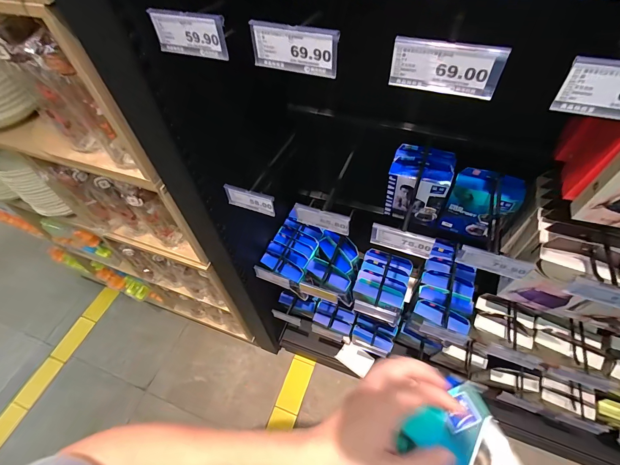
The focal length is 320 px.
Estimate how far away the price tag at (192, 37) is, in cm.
39.1
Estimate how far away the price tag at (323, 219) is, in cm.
58.0
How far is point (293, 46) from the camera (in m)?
0.352
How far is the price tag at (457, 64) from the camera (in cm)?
31.6
